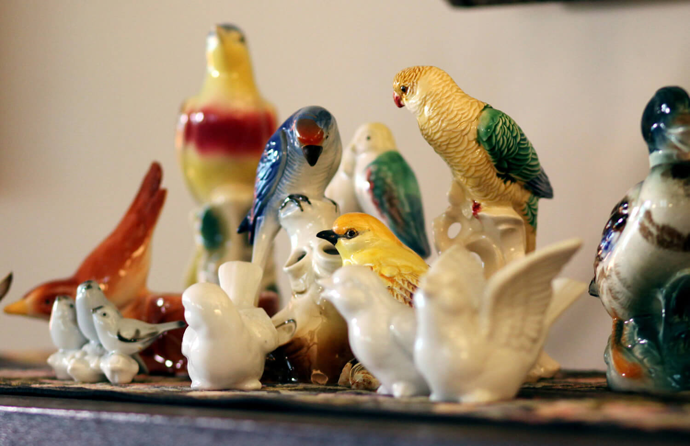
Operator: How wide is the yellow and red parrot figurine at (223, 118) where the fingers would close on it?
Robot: 69 millimetres.
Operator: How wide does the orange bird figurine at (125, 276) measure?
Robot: 138 millimetres.
